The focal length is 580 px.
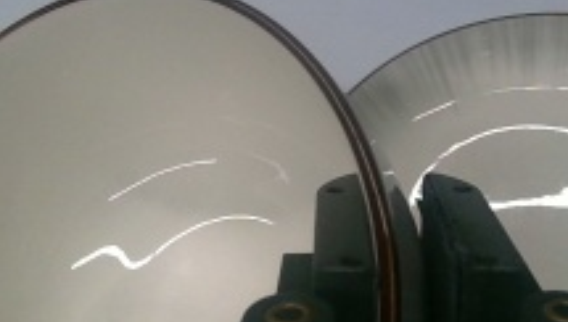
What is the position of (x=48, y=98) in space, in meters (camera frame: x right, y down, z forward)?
(-0.056, -0.015, 0.145)

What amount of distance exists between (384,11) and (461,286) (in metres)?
0.22

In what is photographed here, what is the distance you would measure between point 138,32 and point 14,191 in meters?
0.06

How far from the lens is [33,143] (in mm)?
152

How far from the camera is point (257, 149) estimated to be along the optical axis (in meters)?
0.13

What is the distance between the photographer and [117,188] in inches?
6.13

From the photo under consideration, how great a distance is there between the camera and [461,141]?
22.0 centimetres

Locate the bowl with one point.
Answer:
[91,252]

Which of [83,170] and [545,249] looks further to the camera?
[545,249]

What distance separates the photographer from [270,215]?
0.14m

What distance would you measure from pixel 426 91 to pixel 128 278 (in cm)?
13.1

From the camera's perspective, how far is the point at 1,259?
16.2cm

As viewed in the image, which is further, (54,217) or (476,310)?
(54,217)

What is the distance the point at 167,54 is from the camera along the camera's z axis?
125 mm

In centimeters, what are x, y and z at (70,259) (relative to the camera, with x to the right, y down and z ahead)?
(-5.8, 2.8, 16.5)

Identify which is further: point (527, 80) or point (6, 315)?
point (527, 80)

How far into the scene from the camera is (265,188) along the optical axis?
0.14 metres

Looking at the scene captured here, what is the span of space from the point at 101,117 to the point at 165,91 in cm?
2.1
